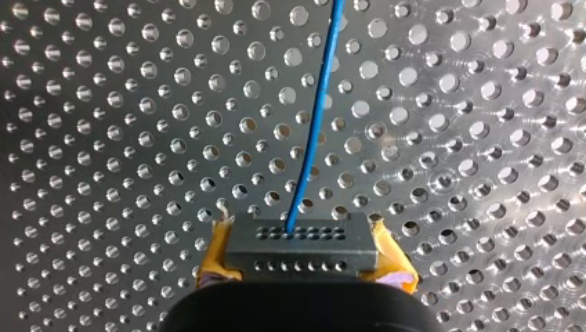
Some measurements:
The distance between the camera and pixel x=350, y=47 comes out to 21.4cm.
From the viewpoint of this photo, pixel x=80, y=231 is 27.4cm away.
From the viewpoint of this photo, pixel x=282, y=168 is 23.9cm away.
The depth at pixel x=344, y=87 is 22.2cm.
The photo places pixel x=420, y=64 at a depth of 20.8cm.
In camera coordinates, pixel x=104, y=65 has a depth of 23.8cm.
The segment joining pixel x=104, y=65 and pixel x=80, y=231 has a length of 11.0cm.
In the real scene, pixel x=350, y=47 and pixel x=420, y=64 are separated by 3.6cm, point to point.
